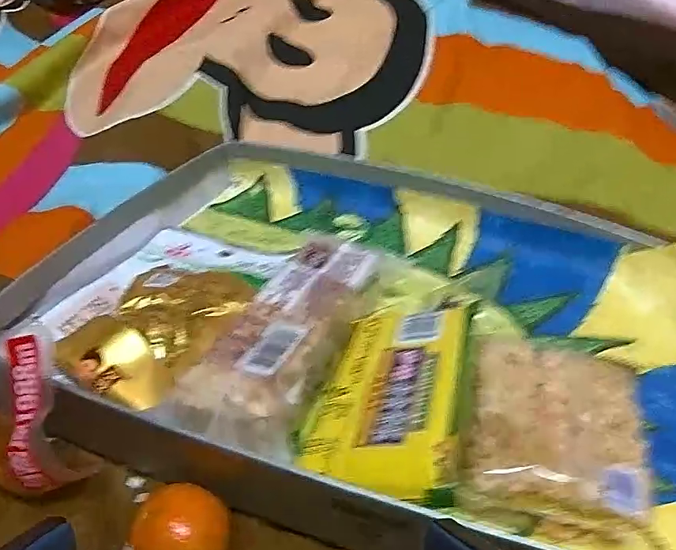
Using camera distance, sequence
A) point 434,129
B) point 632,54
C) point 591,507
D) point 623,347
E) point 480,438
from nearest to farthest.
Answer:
1. point 591,507
2. point 480,438
3. point 623,347
4. point 434,129
5. point 632,54

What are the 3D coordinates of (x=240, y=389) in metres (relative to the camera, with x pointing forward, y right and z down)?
(0.194, -0.033, 0.039)

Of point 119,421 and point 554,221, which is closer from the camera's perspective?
point 119,421

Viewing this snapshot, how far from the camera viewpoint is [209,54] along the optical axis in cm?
45.2

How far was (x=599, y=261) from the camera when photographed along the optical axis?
34.1 cm

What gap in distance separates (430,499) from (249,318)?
105 mm

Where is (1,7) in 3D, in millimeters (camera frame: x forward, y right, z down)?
(630, -416, -376)

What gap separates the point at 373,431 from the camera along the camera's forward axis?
181mm

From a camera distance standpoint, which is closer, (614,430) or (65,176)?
(614,430)

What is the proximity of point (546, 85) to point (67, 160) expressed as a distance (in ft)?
1.239

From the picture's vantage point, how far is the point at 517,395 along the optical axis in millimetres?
218

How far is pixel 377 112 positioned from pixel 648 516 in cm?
35.3

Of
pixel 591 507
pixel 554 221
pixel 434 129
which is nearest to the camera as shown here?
pixel 591 507

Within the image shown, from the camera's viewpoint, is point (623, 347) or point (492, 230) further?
point (492, 230)

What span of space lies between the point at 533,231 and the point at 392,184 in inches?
3.69

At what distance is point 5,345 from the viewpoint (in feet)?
0.558

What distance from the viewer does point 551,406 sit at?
0.701ft

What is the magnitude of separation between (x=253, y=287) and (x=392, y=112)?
0.225 meters

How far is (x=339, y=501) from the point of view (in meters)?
0.160

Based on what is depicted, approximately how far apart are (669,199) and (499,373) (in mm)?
277

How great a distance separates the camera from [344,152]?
432 millimetres

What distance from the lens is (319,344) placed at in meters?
0.219

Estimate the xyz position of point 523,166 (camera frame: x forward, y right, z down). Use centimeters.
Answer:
(41.3, 13.5, -8.2)
